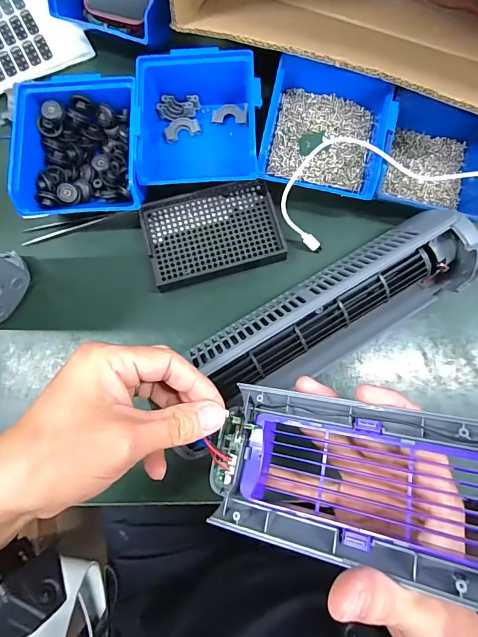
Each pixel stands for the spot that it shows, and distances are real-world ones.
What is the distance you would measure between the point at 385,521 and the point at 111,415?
0.596 ft

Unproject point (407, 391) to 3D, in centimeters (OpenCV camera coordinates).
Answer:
(16.4, 7.1, 37.0)

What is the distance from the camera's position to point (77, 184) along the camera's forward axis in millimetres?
403

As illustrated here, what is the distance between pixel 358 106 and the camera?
0.395 m

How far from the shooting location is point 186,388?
256 mm

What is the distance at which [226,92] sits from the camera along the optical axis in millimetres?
418

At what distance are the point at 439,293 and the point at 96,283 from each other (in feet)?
1.169

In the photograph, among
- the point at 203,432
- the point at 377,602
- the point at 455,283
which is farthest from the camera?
the point at 455,283

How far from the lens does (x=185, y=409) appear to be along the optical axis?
24.4 centimetres

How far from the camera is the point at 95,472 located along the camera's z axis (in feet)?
0.673

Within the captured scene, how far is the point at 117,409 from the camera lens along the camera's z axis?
0.729 feet

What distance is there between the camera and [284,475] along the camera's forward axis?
0.265 metres

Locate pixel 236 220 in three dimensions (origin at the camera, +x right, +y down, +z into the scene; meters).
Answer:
(-0.002, -0.102, 0.394)

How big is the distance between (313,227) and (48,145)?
0.290m

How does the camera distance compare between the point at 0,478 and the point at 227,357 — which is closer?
the point at 0,478

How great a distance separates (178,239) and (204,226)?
1.14 inches

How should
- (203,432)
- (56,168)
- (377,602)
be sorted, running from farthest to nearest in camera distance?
(56,168), (203,432), (377,602)

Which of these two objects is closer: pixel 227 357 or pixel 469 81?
pixel 227 357

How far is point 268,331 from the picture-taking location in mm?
308

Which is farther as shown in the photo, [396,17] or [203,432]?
[396,17]

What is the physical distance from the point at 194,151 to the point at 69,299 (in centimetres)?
21.2

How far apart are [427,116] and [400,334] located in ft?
0.801

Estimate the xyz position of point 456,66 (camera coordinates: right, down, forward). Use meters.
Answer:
(0.231, -0.268, 0.387)
